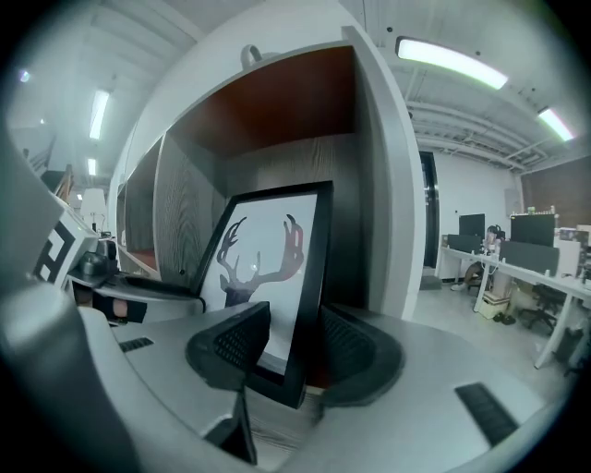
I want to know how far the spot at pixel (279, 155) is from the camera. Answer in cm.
22 centimetres
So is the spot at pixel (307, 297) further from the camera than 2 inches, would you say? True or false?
true
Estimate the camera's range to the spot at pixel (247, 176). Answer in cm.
24 centimetres
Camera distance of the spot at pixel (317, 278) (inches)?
4 inches
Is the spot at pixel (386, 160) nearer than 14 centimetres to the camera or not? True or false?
true
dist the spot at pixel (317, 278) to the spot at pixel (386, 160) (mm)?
91 millimetres
